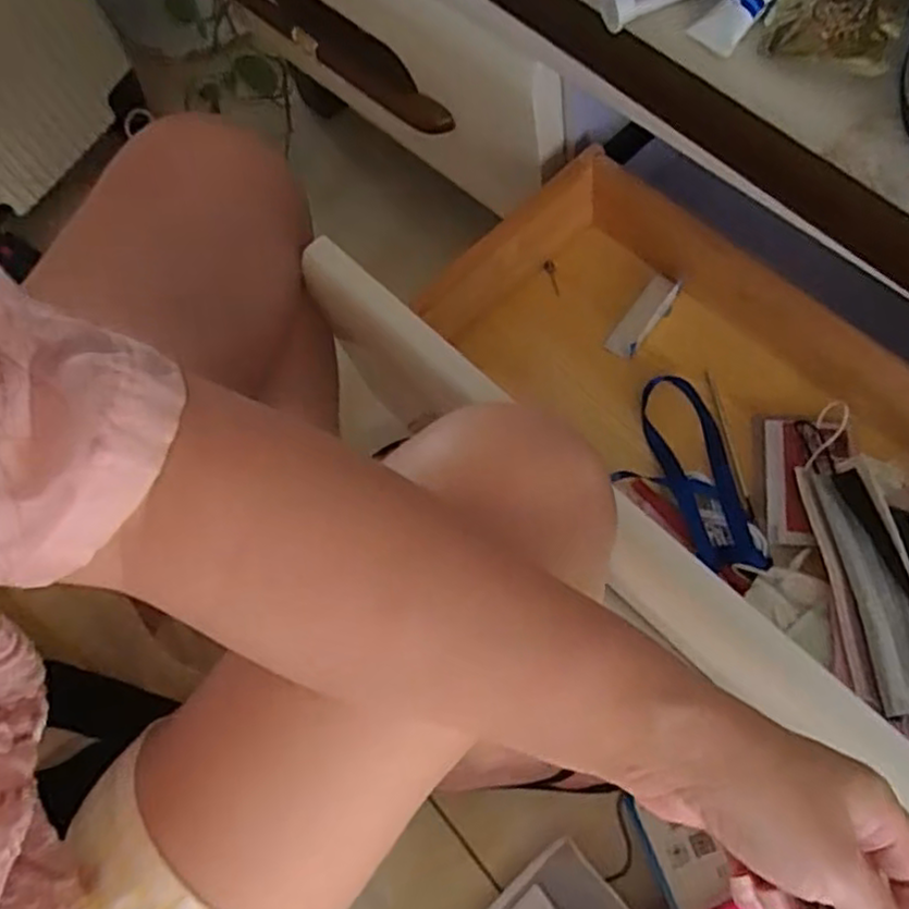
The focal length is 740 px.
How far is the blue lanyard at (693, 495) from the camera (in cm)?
57.8
